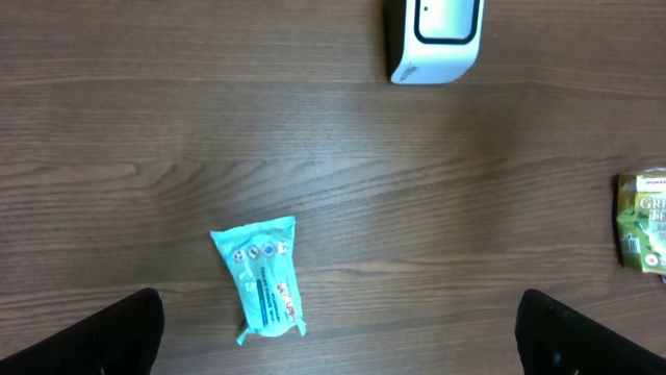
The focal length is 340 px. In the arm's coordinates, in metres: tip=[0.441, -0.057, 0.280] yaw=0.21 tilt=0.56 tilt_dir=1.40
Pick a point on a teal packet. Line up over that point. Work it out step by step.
Teal packet: pixel (255, 245)
Where the gripper would land: (275, 234)
Offset right in the picture ≈ -0.021 m
Offset up in the picture ≈ -0.011 m
Picture right, in the arm's axes = (cos(yaw), sin(yaw)) = (cos(0.21), sin(0.21)) = (0.978, 0.208)
Picture up, in the arm's axes = (-sin(yaw), cos(yaw)) = (-0.208, 0.978)
Move = offset right · picture right + offset up · picture up = -0.021 · (0.978, 0.208) + (-0.011) · (-0.208, 0.978) = (-0.018, -0.015) m
New position = tip + move = (0.441, -0.057) + (-0.018, -0.015) = (0.423, -0.072) m
Length of the move = √((-0.018)² + (-0.015)²) = 0.023 m
Lined up to begin with (within 0.02 m)? 0.023 ≥ 0.02, so no
